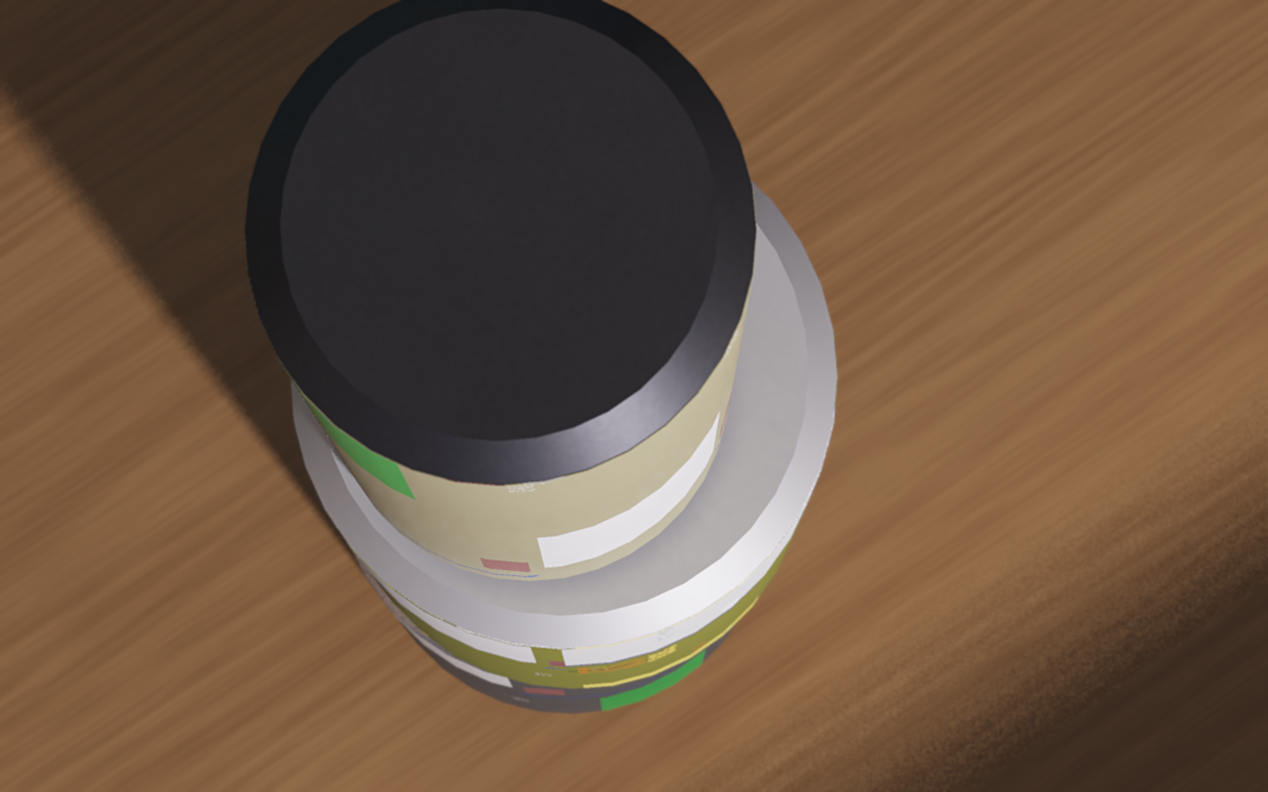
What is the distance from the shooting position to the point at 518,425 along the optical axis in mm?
427

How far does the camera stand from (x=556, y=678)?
0.638m

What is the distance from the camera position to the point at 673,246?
0.430 metres

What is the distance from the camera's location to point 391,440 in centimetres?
43.0

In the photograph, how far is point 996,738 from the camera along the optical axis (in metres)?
0.777

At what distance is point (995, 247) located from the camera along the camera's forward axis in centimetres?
78.8

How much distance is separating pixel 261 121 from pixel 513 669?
192 millimetres

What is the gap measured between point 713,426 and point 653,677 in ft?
0.721

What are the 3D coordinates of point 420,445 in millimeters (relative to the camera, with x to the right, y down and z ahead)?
(-22, 5, 429)

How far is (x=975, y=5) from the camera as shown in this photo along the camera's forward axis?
794 mm

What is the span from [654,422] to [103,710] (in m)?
0.365

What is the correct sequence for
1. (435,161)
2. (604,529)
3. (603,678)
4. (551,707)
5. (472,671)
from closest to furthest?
(435,161) → (604,529) → (603,678) → (472,671) → (551,707)

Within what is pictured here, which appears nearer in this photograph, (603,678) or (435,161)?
(435,161)

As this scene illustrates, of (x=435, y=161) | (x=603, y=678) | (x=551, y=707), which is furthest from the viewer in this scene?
(x=551, y=707)

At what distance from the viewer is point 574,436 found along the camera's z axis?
428mm

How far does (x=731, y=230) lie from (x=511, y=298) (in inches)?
0.94

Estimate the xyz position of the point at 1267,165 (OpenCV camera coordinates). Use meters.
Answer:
(0.119, -0.043, 0.790)

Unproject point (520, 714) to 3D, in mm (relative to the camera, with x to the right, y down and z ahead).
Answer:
(-21, 59, 777)

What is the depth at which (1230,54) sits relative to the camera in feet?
2.600

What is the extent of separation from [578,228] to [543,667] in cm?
19.1

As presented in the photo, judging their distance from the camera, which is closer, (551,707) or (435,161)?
(435,161)

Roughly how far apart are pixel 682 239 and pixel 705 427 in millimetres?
57

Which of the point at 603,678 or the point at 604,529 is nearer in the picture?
the point at 604,529
